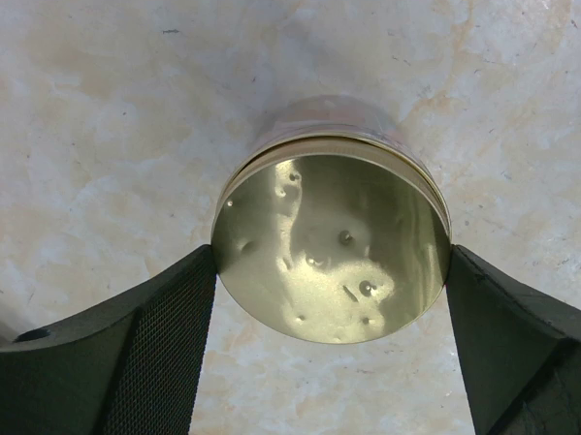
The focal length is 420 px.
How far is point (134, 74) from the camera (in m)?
0.185
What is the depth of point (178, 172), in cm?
20.5
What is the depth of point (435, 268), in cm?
13.8
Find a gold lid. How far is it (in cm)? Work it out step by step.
Pixel: (330, 232)
Endpoints: (212, 240), (448, 240)
Span in pixels = 448 − 212 = 236 px
Real span ≈ 7.6 cm
Distance from the camera = focal length × real span / span in pixels = 420 × 7.6 / 236 = 13.5 cm
